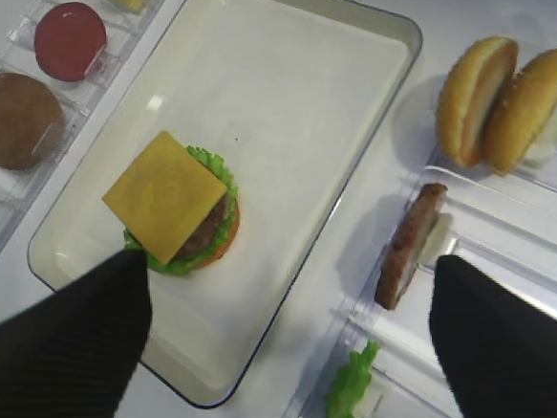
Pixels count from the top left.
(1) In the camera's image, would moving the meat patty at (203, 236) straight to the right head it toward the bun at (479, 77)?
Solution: yes
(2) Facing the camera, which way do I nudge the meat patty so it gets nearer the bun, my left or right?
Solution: left
